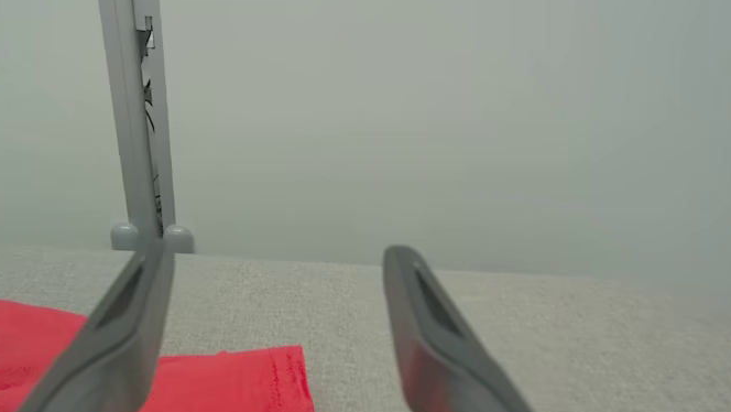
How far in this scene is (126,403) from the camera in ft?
0.247

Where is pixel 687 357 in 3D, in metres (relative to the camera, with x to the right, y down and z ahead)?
(0.191, 0.091, 0.344)

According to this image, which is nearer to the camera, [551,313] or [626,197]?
[551,313]

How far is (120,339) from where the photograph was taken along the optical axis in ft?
0.245

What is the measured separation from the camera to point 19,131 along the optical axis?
1.987ft

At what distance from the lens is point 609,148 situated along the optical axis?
650 millimetres

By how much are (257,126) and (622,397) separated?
46.3cm

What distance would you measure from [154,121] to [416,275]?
0.598m

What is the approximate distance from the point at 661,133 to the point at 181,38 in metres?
0.543

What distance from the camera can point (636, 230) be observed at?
692 millimetres

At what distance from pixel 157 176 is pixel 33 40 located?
20.9cm

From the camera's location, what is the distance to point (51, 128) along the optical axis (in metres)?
0.608

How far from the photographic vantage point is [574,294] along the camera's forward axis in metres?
0.405

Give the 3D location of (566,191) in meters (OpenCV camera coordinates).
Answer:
(0.231, -0.017, 0.669)

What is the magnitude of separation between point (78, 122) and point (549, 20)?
539 millimetres

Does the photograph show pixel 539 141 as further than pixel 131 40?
Yes

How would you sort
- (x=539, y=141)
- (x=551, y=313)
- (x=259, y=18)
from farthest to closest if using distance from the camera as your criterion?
(x=539, y=141), (x=259, y=18), (x=551, y=313)

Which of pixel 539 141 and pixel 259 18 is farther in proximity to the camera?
pixel 539 141

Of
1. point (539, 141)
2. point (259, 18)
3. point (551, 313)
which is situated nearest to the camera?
point (551, 313)

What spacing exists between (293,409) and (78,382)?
17.4 cm

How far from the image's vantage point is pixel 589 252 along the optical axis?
27.63 inches

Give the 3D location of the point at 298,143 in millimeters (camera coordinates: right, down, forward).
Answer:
(-80, -74, 637)

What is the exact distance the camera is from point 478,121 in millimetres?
633
